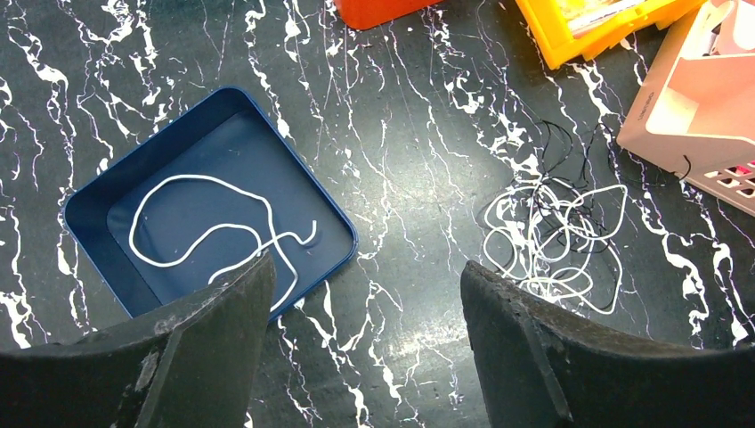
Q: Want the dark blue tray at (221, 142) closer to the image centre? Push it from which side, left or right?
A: left
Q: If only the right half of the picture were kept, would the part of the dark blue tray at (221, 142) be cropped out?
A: yes
